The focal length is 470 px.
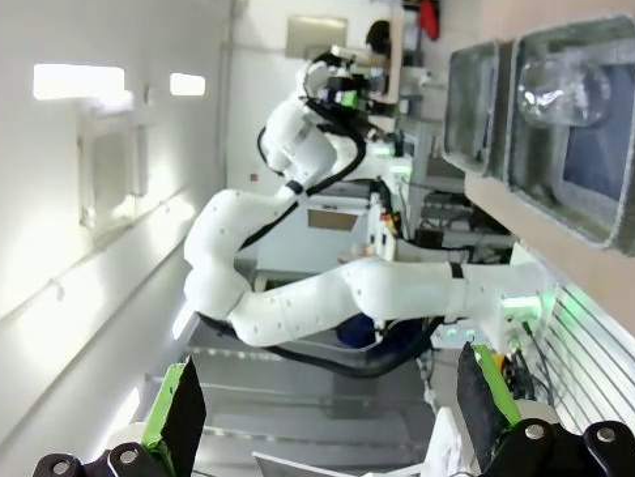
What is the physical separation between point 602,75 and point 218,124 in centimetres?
580.0

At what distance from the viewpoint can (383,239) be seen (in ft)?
9.014

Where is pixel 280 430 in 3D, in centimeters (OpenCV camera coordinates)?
(-32.9, 170.8, 402.1)

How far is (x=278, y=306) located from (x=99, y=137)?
245.5 cm

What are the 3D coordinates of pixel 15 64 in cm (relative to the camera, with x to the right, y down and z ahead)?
(-142.5, -82.1, 183.5)

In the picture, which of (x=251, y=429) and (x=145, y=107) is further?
(x=251, y=429)

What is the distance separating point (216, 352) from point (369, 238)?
8.067ft

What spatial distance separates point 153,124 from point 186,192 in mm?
1194

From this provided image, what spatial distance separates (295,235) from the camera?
610.7 cm

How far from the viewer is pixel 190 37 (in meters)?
4.426

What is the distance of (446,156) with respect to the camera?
3.034ft

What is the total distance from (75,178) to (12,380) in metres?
1.225

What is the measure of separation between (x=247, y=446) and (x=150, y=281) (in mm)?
1669

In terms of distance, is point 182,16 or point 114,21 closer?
point 114,21

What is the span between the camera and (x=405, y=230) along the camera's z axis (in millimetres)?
2487

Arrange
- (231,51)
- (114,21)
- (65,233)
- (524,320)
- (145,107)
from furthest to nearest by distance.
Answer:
(231,51)
(145,107)
(114,21)
(65,233)
(524,320)

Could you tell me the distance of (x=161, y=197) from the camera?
4.087 m

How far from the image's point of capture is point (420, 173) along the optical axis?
2257 millimetres

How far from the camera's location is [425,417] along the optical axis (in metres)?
4.409

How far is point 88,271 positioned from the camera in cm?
280.8

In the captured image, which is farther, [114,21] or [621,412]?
[114,21]

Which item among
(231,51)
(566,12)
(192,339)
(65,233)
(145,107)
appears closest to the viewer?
(566,12)

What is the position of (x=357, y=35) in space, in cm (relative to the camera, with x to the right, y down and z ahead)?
(52.4, -264.7, 587.1)
